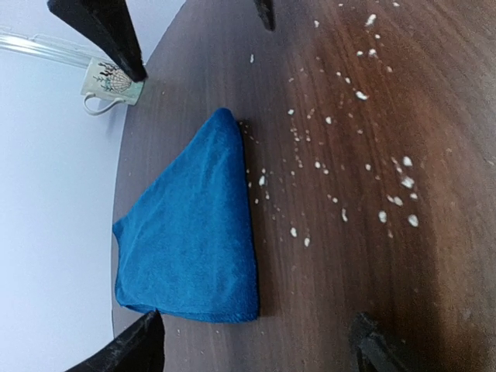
the blue towel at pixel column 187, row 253 distance to camera:
19.7 cm
the blue towel left/right of gripper:
left
